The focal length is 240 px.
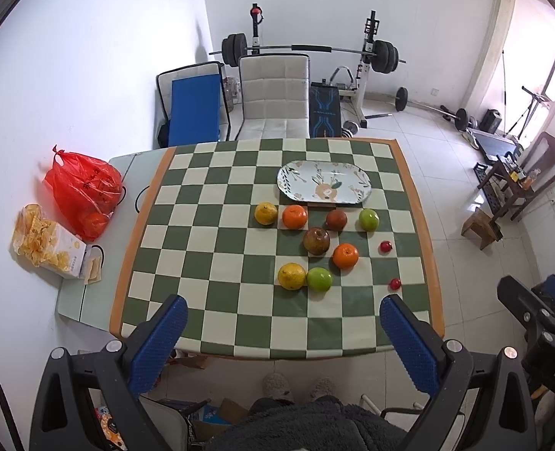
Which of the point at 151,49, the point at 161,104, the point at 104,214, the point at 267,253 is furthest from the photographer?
the point at 161,104

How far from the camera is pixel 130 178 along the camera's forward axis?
0.737 metres

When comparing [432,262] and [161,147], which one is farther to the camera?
[161,147]

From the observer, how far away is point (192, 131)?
1.157m

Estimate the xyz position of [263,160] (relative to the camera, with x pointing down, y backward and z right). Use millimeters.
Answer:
(-208, -735, -45)

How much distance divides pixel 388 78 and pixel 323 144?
6.904 feet

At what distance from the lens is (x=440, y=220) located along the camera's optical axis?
1.425 metres

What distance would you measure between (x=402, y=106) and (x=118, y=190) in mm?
2633

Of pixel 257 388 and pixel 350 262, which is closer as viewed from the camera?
pixel 350 262

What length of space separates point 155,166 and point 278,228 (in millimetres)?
523

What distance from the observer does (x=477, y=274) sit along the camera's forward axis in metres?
1.188

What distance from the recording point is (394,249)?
1.841 ft

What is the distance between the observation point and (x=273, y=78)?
1148 mm

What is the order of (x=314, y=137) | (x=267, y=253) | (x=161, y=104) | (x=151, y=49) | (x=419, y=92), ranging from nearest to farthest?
1. (x=267, y=253)
2. (x=151, y=49)
3. (x=161, y=104)
4. (x=314, y=137)
5. (x=419, y=92)

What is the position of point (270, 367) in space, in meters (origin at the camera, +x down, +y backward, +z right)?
(0.705, -1.015, -0.036)

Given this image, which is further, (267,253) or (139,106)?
(139,106)

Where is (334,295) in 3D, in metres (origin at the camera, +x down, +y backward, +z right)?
(0.161, -0.511, 0.130)

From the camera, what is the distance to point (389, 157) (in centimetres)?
73.5

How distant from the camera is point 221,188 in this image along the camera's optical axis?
2.243 ft

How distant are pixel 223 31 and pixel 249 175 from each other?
6.669 ft

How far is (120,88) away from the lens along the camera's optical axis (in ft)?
2.607

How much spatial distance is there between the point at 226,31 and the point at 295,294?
94.97 inches

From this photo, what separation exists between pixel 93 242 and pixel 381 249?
2.889 feet
